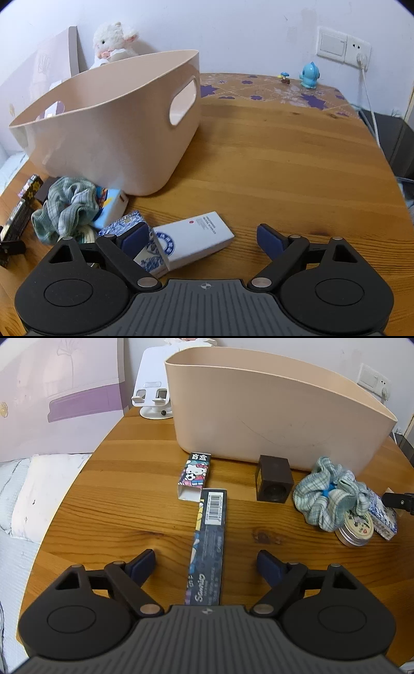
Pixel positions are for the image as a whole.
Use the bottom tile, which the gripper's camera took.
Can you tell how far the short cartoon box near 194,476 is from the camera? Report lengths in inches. 7.6in
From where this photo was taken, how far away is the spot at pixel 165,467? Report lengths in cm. 23.7cm
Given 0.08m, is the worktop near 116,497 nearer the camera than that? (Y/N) N
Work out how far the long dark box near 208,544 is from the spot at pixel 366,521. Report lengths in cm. 16.6cm
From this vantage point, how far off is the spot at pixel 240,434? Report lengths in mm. 176mm
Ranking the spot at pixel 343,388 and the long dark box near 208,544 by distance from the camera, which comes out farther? The spot at pixel 343,388
